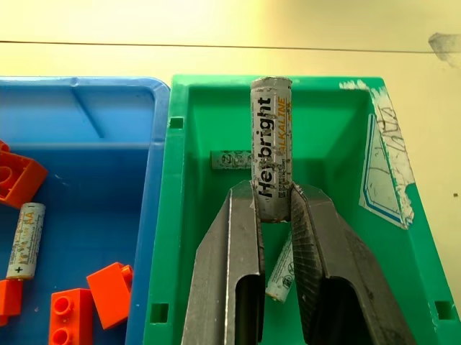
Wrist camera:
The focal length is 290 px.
Question: What's the 3D distance the battery to the green bin? [centimetres]
Answer: 11.8

Question: How far back from the lens is the battery? [centimetres]
Answer: 9.4

Question: How big is the battery along its longest side? [centimetres]
Answer: 4.8

Question: How far away does the green bin sit from the point where this was shot? [centimetres]
Answer: 19.3

Question: Please work out how wide the battery is. [centimetres]
Answer: 1.3

